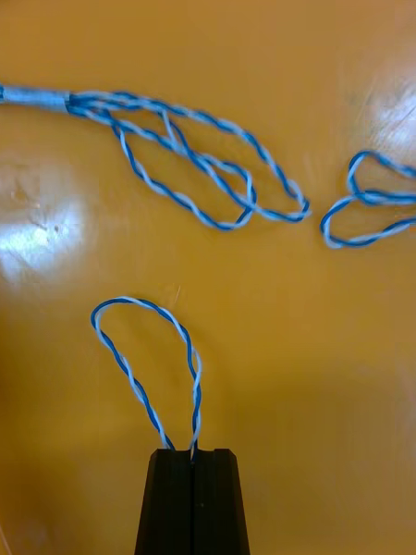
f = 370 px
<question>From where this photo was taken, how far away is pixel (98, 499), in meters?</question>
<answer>0.129 meters</answer>
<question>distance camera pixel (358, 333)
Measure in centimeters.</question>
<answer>11.8 centimeters</answer>
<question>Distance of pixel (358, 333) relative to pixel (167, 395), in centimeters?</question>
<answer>6.6 centimeters</answer>
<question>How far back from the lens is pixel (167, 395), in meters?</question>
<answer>0.123 meters</answer>
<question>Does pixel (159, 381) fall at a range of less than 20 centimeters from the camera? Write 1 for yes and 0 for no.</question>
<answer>1</answer>
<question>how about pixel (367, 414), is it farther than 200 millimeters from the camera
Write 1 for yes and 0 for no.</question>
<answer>0</answer>
